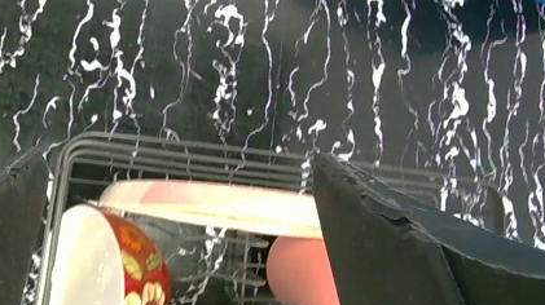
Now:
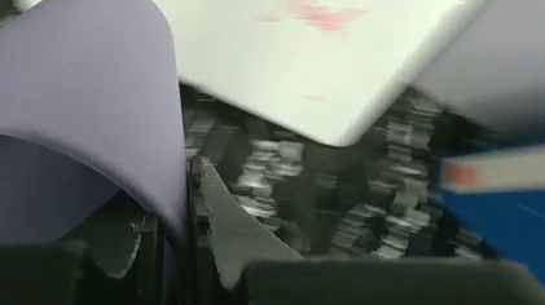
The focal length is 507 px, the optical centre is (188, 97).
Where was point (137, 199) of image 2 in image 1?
on the gripper
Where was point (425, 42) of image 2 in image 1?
out of view
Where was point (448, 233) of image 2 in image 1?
out of view
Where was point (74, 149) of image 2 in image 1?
moved
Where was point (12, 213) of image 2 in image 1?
moved
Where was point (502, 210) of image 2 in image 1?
out of view
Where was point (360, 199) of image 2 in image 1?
out of view
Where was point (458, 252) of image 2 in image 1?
out of view
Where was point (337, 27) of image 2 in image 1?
out of view
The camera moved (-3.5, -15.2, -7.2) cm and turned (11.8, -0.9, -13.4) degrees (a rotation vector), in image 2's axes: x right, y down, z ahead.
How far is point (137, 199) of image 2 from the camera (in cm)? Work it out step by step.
Same point in image 1: it moves with the camera, so can't triangulate
Depth ≈ 9.4 cm
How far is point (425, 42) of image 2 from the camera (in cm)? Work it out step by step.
Same point in image 1: out of view, so can't triangulate
Depth ≈ 52.5 cm
